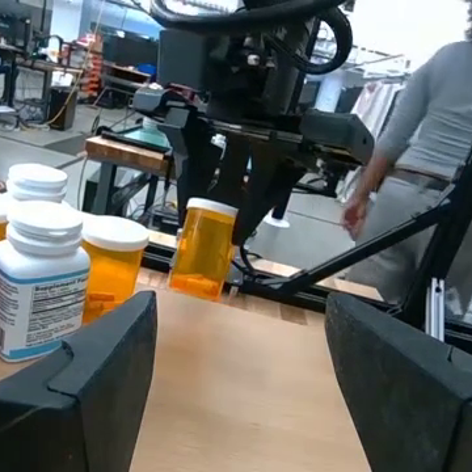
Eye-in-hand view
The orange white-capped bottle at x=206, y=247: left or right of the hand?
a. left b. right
a
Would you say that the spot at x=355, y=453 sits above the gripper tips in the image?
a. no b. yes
a
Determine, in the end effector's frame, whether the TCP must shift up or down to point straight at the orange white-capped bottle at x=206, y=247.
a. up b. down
b
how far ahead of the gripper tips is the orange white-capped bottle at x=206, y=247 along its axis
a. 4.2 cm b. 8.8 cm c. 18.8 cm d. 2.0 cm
c
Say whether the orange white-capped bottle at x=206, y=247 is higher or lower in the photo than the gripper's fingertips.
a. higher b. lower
a
